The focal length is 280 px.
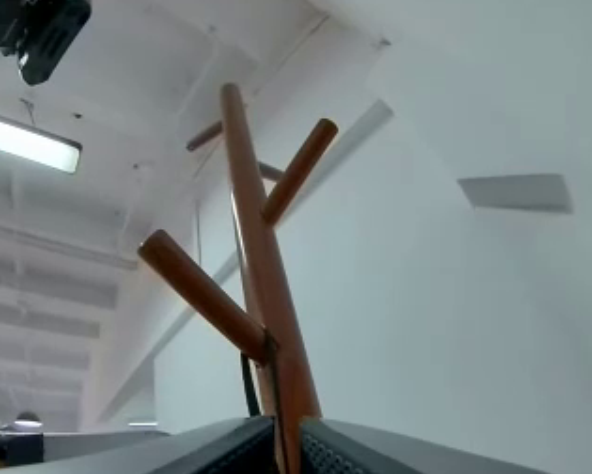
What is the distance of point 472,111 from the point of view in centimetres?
57.0

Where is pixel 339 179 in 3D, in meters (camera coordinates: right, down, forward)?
(0.156, -0.210, 1.024)

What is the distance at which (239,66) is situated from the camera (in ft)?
5.71

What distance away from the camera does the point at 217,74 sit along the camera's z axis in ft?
5.73

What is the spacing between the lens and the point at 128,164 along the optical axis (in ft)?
6.88

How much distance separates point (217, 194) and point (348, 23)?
116.3cm

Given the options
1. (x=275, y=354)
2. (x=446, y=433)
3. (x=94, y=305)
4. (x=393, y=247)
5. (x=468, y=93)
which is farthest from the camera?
(x=94, y=305)

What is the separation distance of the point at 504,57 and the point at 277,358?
0.61 meters

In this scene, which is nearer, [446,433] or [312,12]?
[446,433]

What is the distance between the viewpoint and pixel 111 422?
2983 millimetres

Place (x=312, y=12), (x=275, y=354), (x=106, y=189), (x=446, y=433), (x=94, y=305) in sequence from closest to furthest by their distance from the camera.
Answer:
(x=275, y=354) → (x=446, y=433) → (x=312, y=12) → (x=106, y=189) → (x=94, y=305)

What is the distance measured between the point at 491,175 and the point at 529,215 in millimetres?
147

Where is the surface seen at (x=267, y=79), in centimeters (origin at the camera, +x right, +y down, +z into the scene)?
(-16.8, -95.6, 163.7)

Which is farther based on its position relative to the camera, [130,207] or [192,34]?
[130,207]

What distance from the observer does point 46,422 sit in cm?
351.6

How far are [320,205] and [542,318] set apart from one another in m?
0.78

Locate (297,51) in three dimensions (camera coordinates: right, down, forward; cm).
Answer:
(1.1, -106.2, 150.6)

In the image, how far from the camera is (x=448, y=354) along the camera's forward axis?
55.4 centimetres

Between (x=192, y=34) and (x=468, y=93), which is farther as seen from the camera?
(x=192, y=34)

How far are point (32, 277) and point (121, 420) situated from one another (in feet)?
7.02

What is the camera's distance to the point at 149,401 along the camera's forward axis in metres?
2.42

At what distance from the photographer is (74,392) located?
153.07 inches

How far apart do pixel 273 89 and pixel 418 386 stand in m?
1.59
